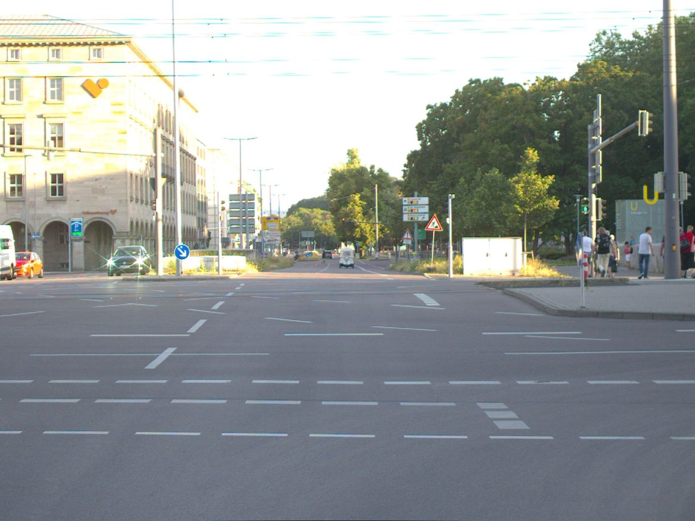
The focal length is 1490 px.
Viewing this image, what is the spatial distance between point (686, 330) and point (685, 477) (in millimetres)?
13297

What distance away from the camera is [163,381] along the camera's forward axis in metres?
16.3

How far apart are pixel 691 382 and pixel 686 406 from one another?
196 cm

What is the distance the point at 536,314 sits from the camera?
27.1m

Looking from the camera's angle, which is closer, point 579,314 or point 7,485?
point 7,485

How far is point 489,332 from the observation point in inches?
919

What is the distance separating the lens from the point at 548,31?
3858 centimetres

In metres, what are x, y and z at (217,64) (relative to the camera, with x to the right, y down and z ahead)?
(-3.07, -4.58, 35.06)

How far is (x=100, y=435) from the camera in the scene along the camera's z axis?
38.7ft

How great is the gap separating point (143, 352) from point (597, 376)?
20.9 feet

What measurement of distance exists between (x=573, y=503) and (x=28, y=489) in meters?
3.42

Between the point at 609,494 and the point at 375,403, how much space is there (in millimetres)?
5106

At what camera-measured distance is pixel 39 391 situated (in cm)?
1537

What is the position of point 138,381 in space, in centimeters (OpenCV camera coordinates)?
(-229, 132, 1627)

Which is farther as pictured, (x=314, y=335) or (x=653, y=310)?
(x=653, y=310)

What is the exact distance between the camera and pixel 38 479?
9764 millimetres

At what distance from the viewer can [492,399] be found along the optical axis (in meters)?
14.8

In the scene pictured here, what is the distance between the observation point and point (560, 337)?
870 inches

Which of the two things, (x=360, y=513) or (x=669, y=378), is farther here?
(x=669, y=378)

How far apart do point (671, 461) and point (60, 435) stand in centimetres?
477

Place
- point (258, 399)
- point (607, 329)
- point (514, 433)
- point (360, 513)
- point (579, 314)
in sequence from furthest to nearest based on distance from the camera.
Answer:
point (579, 314) → point (607, 329) → point (258, 399) → point (514, 433) → point (360, 513)

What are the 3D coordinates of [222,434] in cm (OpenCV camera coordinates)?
(-101, 140, 1201)

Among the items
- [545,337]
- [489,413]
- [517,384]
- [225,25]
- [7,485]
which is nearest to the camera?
[7,485]
